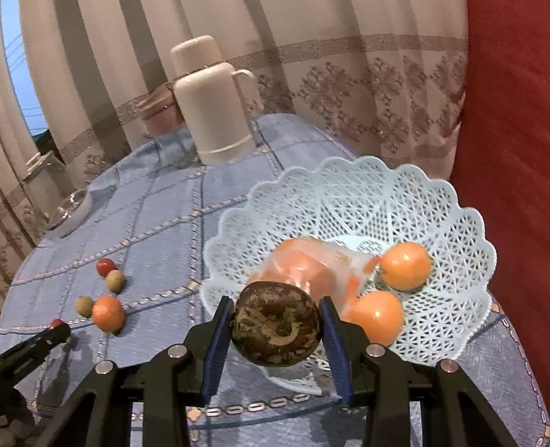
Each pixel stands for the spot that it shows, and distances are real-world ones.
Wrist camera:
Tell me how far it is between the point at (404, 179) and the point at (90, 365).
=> 37.6cm
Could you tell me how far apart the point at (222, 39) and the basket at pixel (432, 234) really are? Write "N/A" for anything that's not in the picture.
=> 63.2cm
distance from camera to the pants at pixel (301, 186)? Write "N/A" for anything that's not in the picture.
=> N/A
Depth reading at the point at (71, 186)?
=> 53.4cm
